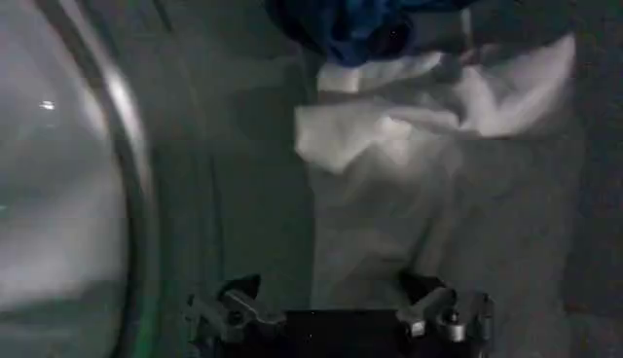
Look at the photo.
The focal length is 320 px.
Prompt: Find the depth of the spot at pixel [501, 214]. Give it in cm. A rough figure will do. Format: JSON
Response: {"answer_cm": 20}

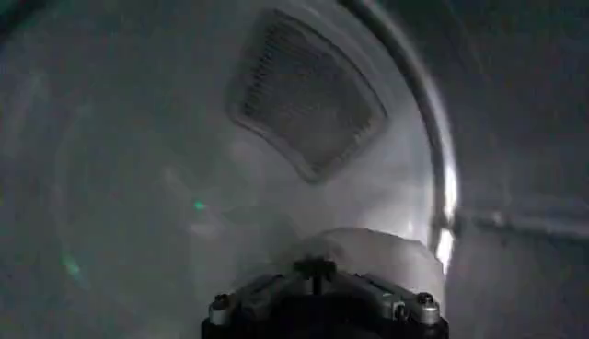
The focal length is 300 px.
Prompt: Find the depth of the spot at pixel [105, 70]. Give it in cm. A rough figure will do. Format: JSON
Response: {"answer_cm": 35}

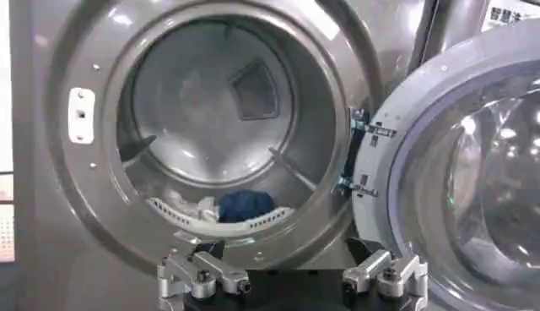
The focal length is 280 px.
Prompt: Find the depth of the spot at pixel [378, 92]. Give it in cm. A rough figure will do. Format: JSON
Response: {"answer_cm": 28}

